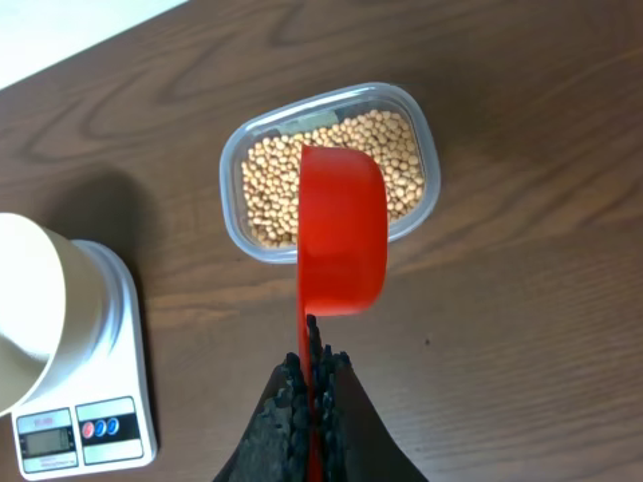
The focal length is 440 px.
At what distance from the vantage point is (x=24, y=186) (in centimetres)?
49.2

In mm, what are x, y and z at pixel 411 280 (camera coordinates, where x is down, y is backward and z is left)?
(32, -358, -73)

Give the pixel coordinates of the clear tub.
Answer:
(235, 147)

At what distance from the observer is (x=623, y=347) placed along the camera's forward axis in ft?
1.021

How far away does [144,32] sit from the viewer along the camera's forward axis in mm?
482

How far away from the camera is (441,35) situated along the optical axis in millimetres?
390

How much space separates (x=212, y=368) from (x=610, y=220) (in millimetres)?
343

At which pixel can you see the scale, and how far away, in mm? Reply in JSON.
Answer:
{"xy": [90, 431], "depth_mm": 390}

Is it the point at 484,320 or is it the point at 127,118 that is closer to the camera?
the point at 484,320

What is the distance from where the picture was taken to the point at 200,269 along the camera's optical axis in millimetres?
410

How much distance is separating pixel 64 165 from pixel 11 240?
0.443ft

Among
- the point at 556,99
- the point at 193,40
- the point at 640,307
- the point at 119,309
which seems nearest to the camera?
the point at 640,307

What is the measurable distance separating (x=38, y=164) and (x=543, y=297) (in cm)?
54.1

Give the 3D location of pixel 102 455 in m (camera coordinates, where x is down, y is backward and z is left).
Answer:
(0.197, -0.386, 0.201)

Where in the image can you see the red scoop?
(340, 234)

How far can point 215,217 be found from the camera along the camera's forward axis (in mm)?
416

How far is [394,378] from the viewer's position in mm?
348

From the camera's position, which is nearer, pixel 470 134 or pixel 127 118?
pixel 470 134

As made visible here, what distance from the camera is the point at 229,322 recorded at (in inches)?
15.46

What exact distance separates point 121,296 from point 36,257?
9.7 cm
